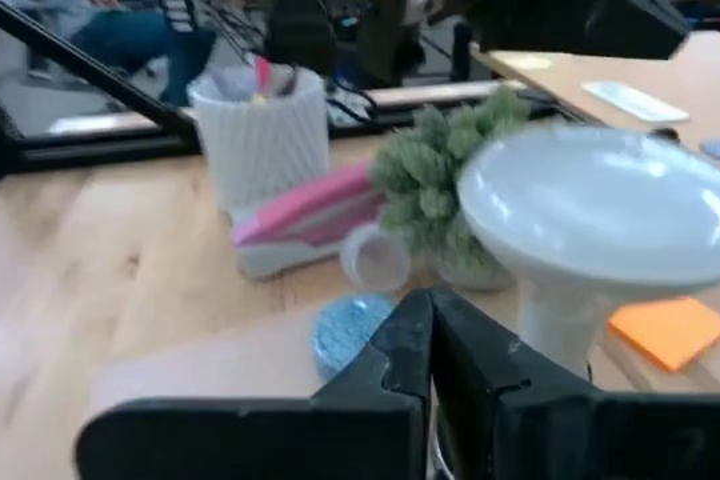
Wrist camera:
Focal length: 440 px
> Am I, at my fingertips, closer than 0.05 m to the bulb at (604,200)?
no
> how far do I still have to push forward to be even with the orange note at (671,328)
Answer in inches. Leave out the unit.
6.7
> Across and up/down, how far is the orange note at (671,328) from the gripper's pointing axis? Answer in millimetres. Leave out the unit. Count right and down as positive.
[192, 116]
